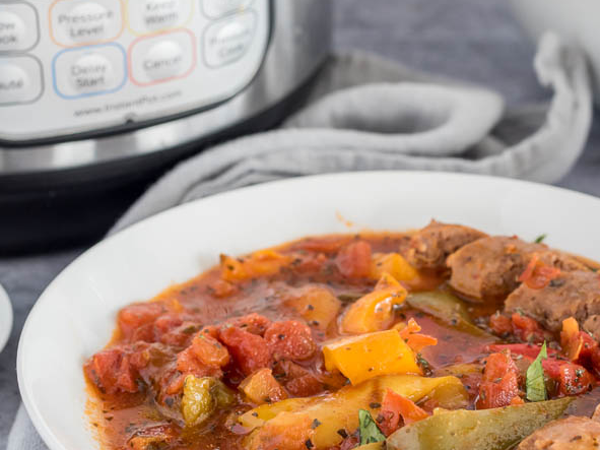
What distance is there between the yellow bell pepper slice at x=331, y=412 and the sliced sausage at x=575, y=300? 100 millimetres
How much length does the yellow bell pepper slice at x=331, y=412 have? 65 millimetres
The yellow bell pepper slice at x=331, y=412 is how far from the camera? 625 millimetres
